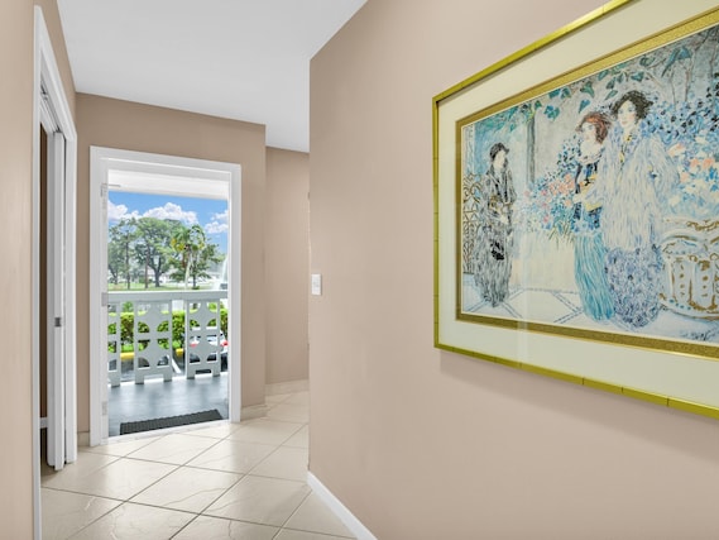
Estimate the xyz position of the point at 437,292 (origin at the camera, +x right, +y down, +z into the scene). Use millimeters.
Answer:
(282, 81, 1628)

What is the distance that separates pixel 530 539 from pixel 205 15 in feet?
8.51

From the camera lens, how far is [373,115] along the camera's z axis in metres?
2.06

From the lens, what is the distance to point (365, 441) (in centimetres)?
212

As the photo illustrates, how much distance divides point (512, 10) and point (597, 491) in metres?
1.31

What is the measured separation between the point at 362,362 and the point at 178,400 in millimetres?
2974

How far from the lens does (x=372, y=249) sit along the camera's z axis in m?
2.07

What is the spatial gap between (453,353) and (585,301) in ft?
1.89

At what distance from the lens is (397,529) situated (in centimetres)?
188

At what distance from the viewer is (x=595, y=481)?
3.57 ft

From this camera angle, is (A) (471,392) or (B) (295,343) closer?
(A) (471,392)

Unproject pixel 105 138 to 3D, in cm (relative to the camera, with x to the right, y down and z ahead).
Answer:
(-186, -96, 340)

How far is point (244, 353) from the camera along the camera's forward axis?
3930 mm

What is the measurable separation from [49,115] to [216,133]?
1329mm

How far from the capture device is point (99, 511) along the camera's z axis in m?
2.41

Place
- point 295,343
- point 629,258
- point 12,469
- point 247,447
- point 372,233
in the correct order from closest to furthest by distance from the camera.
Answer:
point 629,258
point 12,469
point 372,233
point 247,447
point 295,343

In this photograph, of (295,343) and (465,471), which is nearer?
(465,471)

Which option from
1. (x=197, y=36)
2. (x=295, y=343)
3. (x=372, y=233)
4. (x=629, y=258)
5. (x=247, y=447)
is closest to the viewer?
(x=629, y=258)

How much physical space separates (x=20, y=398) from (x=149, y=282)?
11.2 feet

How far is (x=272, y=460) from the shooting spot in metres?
3.05

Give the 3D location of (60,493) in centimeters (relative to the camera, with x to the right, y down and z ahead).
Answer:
(-167, 125, 260)

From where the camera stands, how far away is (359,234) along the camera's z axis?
218 centimetres

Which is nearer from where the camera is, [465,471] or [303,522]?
[465,471]
